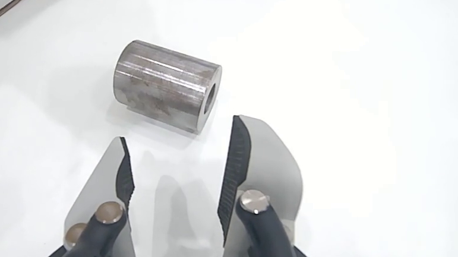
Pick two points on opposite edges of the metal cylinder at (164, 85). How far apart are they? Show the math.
Physical size ≈ 3.9 cm
Edge pixels: (154, 119), (175, 51)
Size in pixels = sqrt((175 - 154)^2 + (119 - 51)^2) = 71 px
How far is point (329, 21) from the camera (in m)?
0.19
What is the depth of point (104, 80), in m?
0.19
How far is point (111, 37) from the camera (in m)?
0.20
